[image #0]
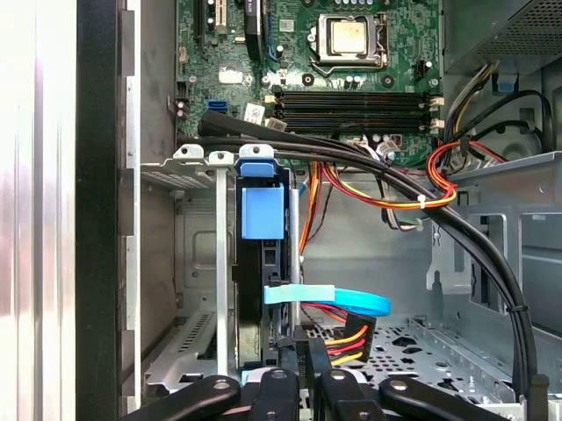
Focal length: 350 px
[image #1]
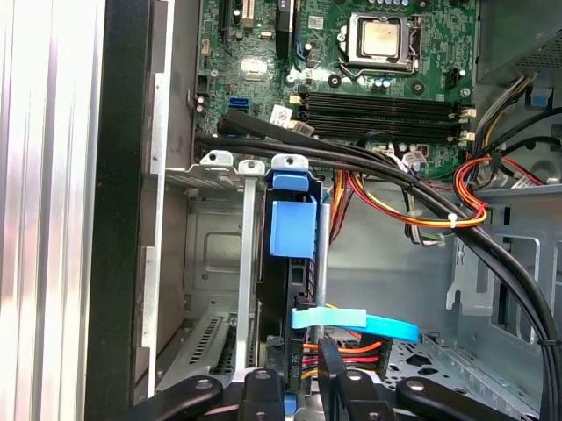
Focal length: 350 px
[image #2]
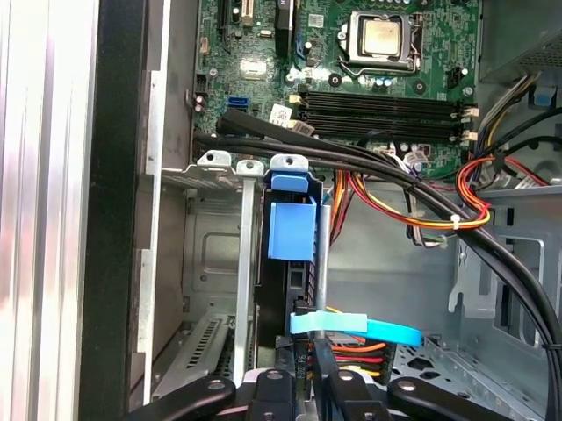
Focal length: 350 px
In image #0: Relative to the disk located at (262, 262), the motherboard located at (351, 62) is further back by 13.7 cm.
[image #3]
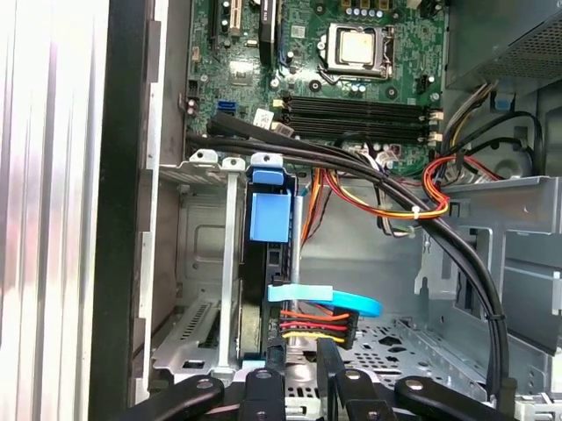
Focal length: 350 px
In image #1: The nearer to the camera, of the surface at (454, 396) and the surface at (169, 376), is the surface at (454, 396).
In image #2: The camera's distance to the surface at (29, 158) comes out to 30.8 cm.
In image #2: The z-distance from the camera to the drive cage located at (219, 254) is 31.0 cm.
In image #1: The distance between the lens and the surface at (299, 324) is 15.3 cm.
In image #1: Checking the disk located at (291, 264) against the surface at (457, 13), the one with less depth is the disk located at (291, 264).
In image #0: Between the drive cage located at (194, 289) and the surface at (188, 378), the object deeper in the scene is the drive cage located at (194, 289).
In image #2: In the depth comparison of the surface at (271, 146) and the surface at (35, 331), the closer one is the surface at (271, 146).
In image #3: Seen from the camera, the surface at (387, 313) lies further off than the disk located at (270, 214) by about 16.4 cm.
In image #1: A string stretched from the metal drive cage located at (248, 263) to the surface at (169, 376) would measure 8.3 cm.
